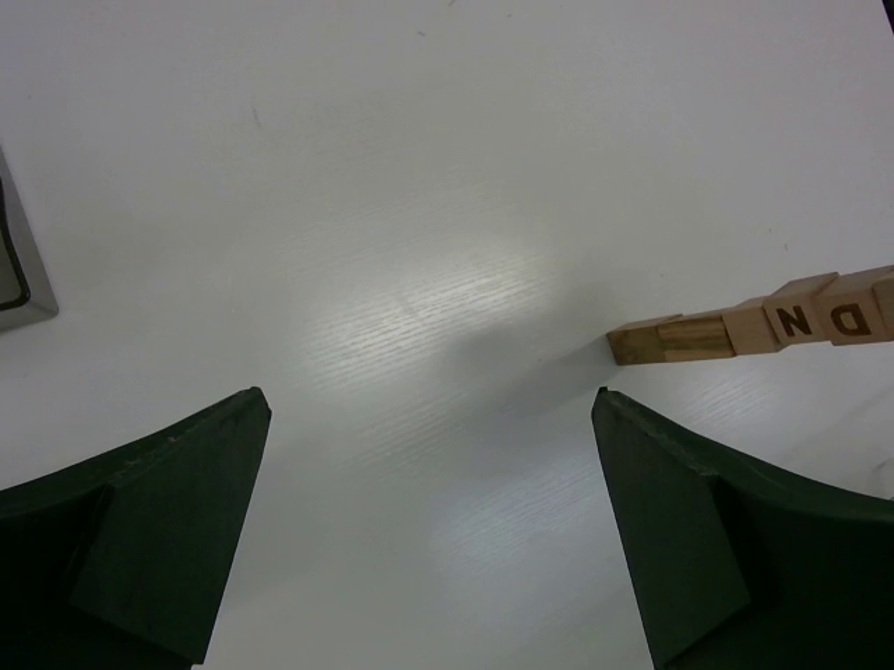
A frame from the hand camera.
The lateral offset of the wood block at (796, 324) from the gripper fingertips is 20.2 centimeters right.
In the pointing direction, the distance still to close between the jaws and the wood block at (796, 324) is 11.8 centimeters.
